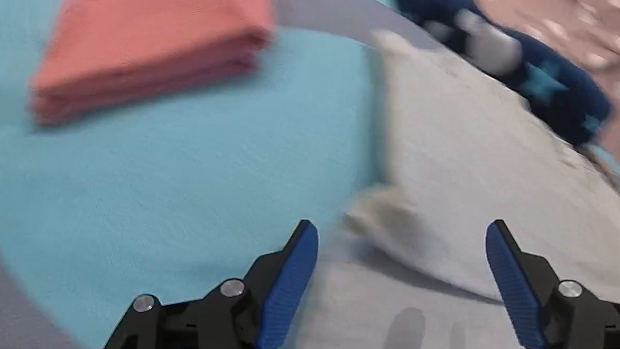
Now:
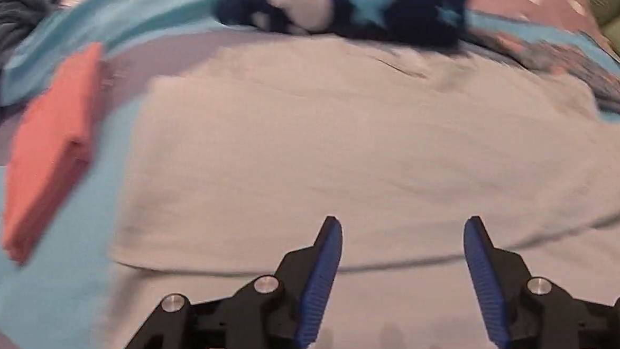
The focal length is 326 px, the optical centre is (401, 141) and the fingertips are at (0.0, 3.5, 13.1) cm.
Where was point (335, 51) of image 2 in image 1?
[522, 110]
